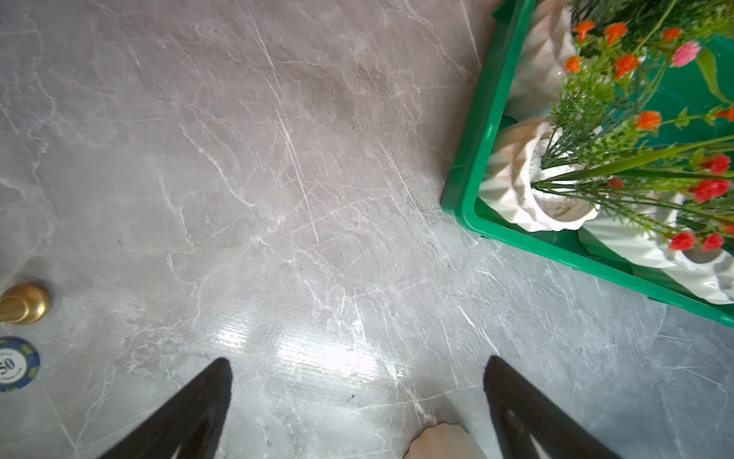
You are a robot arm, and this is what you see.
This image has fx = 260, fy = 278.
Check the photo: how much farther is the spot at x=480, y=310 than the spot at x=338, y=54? That's about 4.7 cm.
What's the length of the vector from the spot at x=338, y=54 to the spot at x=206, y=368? About 24.6 cm, straight-line.
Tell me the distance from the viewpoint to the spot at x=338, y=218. Maybe 24.6 cm.
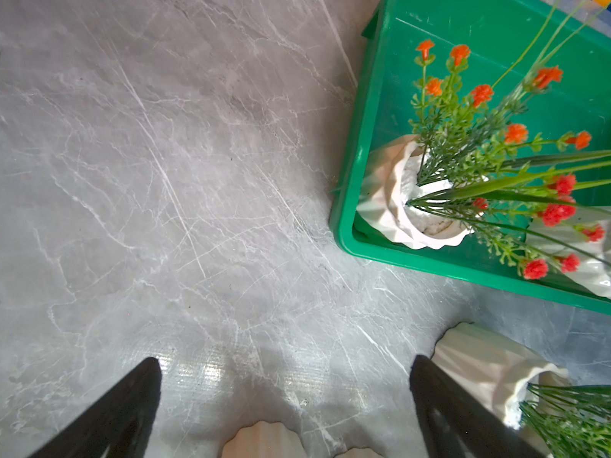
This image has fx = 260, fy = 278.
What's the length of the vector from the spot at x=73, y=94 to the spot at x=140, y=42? About 7.0 cm, straight-line.
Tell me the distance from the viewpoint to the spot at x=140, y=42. Maybe 21.2 cm.
